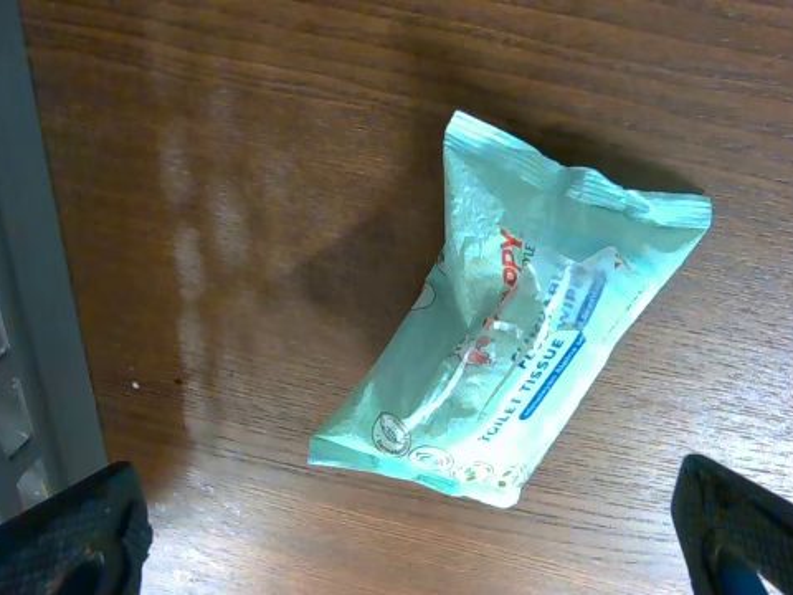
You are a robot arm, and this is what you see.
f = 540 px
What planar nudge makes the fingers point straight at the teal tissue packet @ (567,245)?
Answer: Roughly 4.2 centimeters to the right and 2.1 centimeters up.
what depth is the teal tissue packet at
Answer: 14.5 centimeters.
